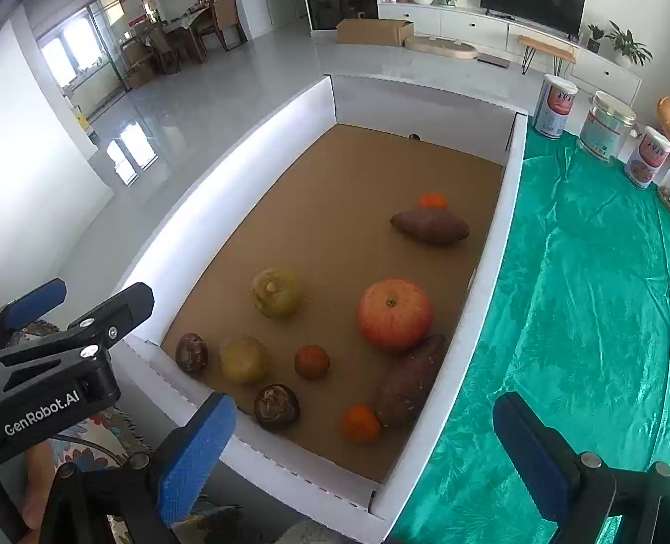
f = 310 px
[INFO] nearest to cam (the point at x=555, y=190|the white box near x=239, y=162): white box near x=239, y=162
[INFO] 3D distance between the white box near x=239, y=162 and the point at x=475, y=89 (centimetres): 193
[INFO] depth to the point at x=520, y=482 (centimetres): 19
